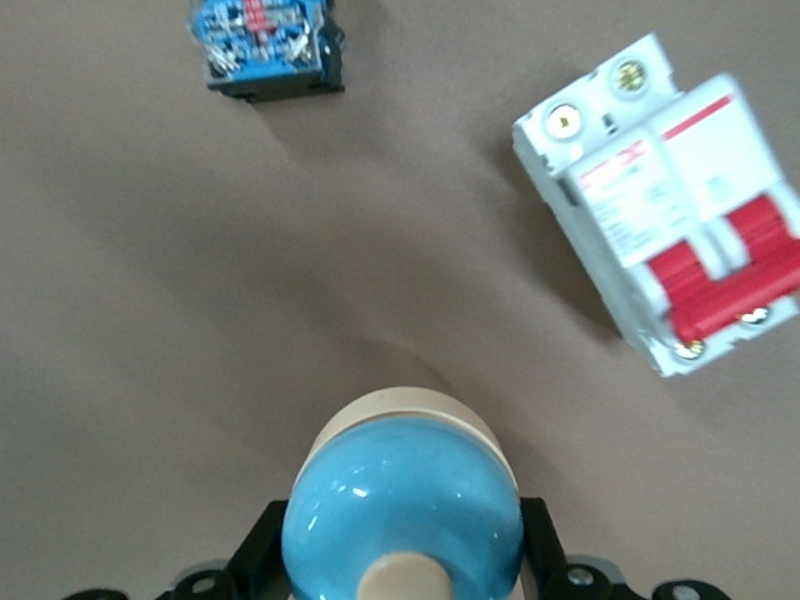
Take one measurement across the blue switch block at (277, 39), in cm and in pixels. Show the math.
Physical size ≈ 4.0 cm
Opposite edges: (196, 39), (343, 39)
Size in the image = 343 − 196 = 147 px
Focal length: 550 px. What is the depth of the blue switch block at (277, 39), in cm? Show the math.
Distance = focal length × physical size / size in the image = 550 × 4.0 / 147 = 15.0 cm
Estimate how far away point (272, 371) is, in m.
0.191
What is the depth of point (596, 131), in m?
0.128
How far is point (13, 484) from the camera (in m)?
0.208
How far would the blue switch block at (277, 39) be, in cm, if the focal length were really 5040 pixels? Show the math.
Distance = focal length × physical size / size in the image = 5040 × 4.0 / 147 = 137.1 cm
